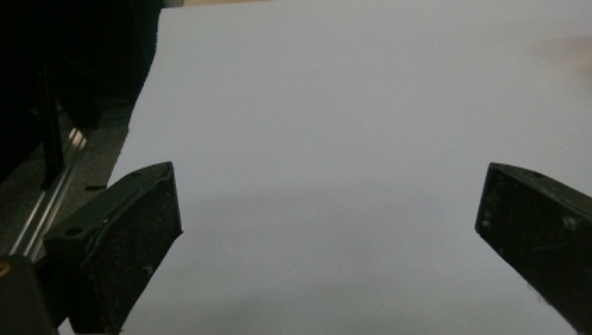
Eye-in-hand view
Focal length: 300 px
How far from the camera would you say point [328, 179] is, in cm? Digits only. 17.9
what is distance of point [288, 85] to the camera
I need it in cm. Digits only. 24.4
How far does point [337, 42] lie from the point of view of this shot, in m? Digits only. 0.291
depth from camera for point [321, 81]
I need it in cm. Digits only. 24.7
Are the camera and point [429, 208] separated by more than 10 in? No.
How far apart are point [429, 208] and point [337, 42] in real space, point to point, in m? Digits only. 0.194
